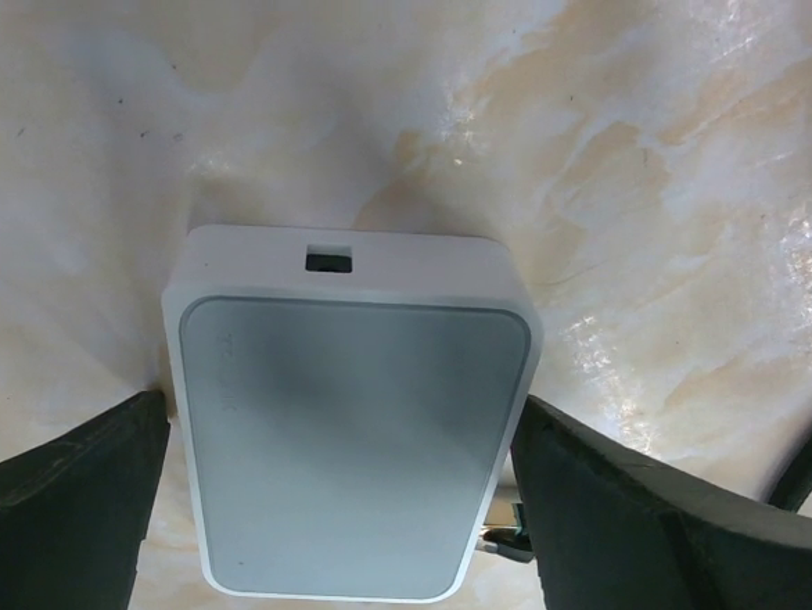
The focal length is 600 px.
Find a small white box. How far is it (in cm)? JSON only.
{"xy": [354, 363], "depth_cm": 11.1}
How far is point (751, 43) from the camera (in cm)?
9.8
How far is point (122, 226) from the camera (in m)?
0.121
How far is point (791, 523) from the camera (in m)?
0.074
